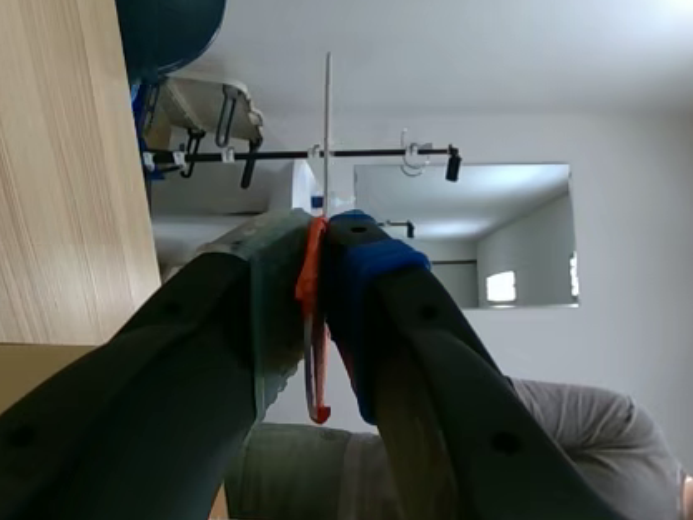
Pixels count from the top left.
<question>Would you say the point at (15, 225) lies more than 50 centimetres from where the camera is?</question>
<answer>no</answer>
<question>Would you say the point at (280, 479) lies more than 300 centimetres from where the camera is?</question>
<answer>no</answer>
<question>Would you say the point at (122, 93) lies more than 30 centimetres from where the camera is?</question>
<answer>yes</answer>
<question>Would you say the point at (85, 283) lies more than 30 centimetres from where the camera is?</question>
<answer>yes</answer>
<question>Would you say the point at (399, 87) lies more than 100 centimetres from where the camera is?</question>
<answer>yes</answer>
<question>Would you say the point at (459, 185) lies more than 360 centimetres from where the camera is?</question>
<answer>no</answer>
